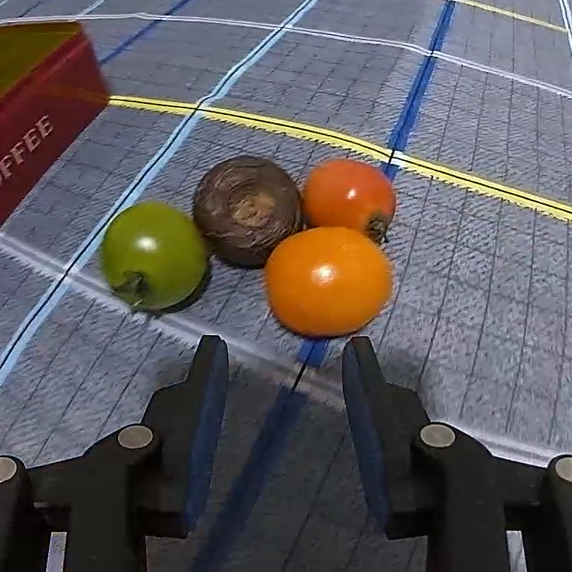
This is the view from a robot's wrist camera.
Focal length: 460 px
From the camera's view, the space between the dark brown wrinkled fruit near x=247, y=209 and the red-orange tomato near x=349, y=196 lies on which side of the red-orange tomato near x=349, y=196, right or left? Left.
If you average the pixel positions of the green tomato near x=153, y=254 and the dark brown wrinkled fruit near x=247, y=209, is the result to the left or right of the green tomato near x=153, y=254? Right.
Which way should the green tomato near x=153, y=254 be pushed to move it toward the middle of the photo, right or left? Right.
